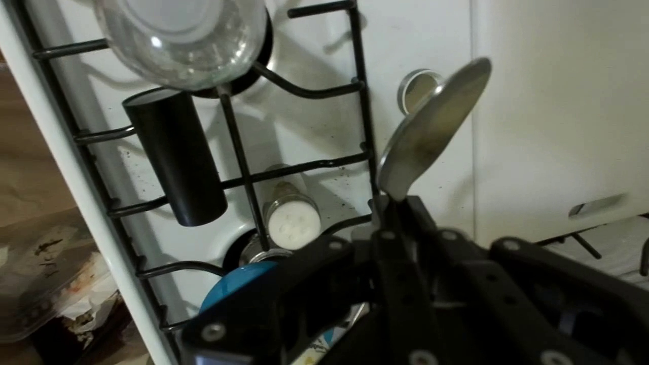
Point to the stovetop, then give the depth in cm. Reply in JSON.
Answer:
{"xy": [411, 35], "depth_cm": 30.8}

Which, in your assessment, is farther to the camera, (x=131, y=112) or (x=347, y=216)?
(x=347, y=216)

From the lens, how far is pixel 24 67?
25.6 centimetres

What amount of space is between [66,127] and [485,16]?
343mm

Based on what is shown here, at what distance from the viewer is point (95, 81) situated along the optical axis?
27.8 cm

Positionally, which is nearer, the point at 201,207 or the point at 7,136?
the point at 201,207

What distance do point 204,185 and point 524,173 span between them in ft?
1.004

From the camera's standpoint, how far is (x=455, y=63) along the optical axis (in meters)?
0.323

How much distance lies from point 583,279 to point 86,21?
0.321 m

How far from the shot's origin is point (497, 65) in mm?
329

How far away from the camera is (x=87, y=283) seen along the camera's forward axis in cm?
52.6

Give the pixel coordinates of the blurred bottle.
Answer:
[185, 50]

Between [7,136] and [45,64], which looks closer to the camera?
[45,64]

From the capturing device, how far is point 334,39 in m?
0.310

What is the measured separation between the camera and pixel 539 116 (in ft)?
1.165

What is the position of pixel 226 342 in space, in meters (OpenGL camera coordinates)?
(-0.022, -0.035, -0.082)

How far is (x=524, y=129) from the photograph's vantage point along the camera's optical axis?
356 mm

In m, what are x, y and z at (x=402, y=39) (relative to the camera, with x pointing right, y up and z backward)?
(0.063, 0.120, -0.307)

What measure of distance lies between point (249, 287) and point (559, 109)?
14.45 inches
